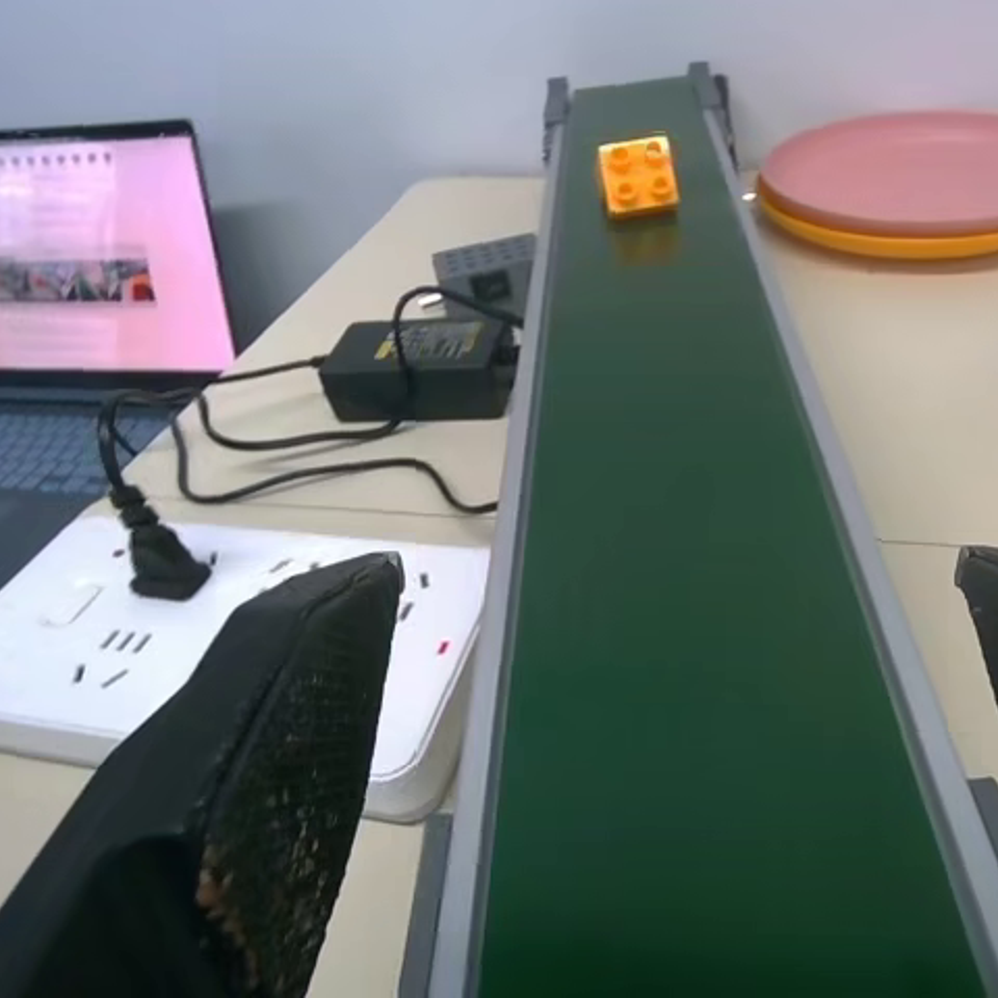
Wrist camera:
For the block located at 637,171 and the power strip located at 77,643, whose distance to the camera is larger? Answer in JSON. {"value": "block"}
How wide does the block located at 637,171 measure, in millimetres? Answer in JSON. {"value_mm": 35}
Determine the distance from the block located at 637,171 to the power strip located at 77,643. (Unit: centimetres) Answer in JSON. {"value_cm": 30.3}
